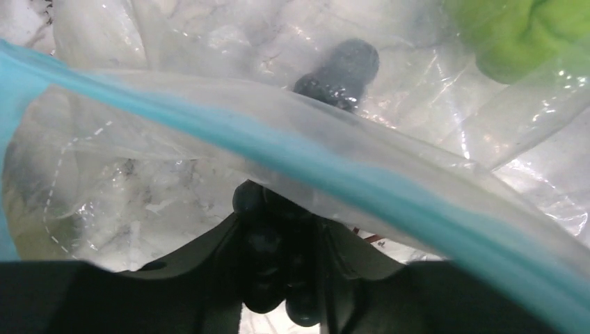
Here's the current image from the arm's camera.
The range from the camera to the spot at pixel (374, 242) is 17.4 cm.
Taking depth into account, the spot at pixel (374, 242) and the spot at pixel (360, 165) are 5.8 cm apart.
From the viewpoint of this photo, the spot at pixel (533, 117) is 13.7 cm away.
The spot at pixel (360, 165) lies at roughly 13.9 cm from the camera.
The spot at pixel (533, 117) and the spot at pixel (152, 158) are 18.2 cm apart.
The distance from the camera to the spot at pixel (152, 158) is 14.9 cm.
The spot at pixel (341, 45) has a depth from the camera of 12.2 cm.
From the viewpoint of this photo, the spot at pixel (179, 18) is 11.8 cm away.
